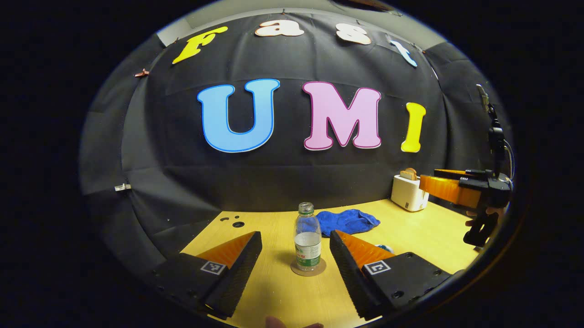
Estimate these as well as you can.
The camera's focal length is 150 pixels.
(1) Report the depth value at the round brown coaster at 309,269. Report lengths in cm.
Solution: 28.4
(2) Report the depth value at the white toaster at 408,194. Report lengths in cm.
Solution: 54.6
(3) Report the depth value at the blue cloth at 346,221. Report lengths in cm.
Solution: 51.6
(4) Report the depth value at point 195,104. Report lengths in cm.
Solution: 44.5
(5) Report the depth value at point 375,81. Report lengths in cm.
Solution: 48.5
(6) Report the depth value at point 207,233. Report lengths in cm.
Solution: 46.3
